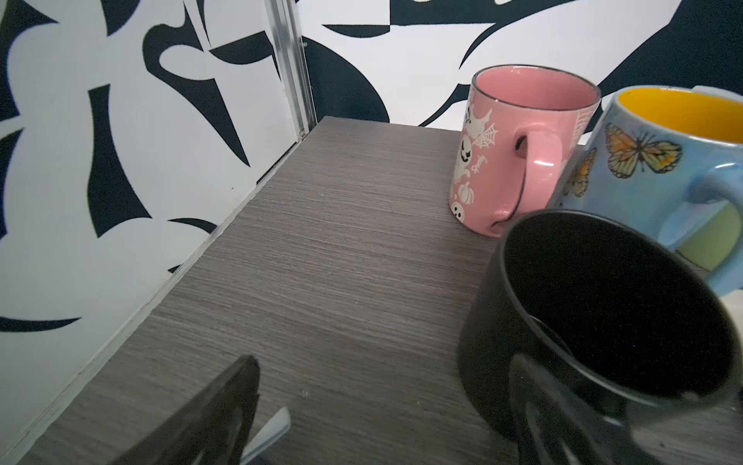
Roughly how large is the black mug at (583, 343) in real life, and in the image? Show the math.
True size ≈ 11.8 cm
Opposite edges: (490, 425), (679, 260)
Size in pixels = sqrt((679 - 490)^2 + (425 - 260)^2) = 251 px
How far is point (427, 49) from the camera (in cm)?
37.5
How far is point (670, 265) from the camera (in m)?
0.112
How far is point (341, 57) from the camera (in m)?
0.411
